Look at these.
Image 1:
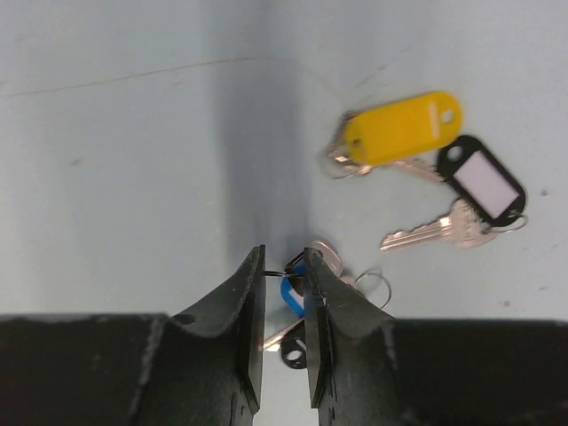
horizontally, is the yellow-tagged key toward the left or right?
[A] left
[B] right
B
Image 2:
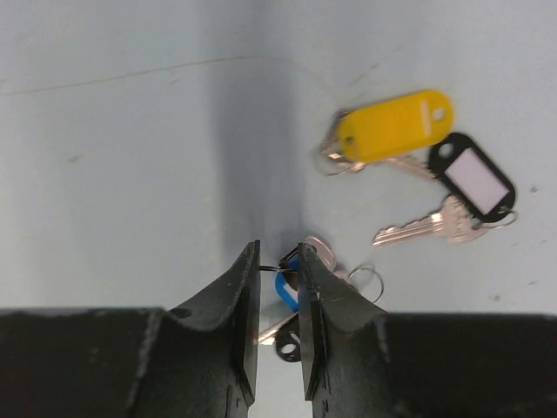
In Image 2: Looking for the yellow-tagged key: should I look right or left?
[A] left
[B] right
B
